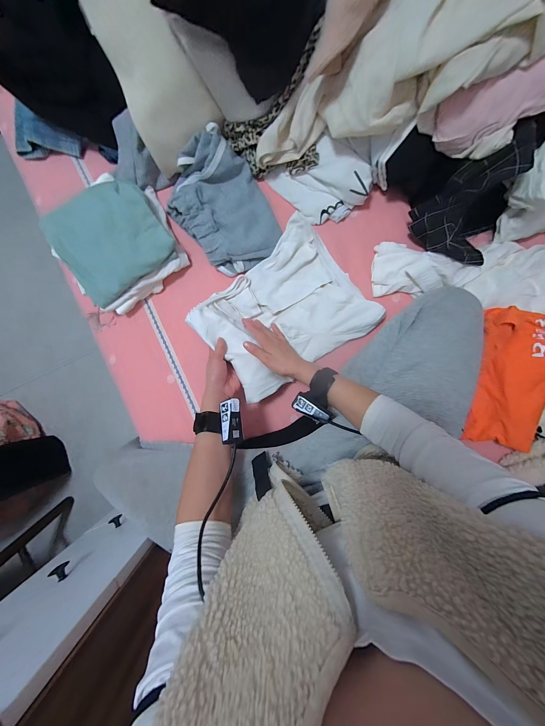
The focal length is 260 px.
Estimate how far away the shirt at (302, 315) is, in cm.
52.7
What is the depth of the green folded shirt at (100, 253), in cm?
52.1
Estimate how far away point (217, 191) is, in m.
0.506
